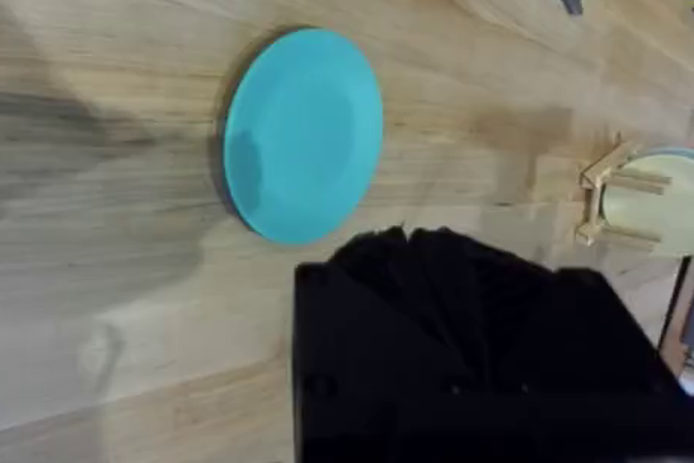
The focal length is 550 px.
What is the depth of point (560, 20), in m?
0.471
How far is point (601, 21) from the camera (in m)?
0.526
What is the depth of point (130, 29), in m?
0.225
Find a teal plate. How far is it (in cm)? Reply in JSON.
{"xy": [304, 124], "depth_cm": 29.5}
